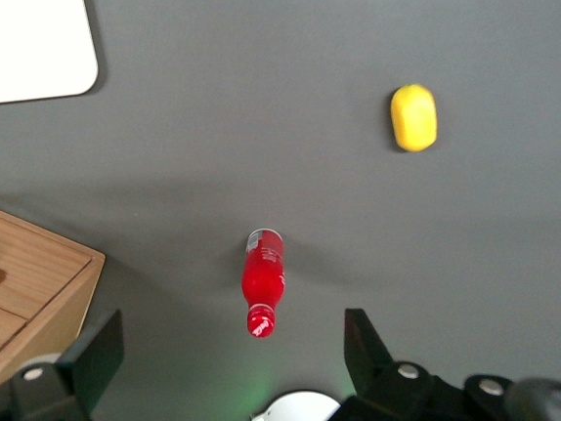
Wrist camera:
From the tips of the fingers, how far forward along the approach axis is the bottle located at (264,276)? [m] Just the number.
0.260
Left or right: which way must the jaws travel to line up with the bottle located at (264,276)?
right
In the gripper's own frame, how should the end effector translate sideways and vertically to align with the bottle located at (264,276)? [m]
right by 0.021, down by 0.081
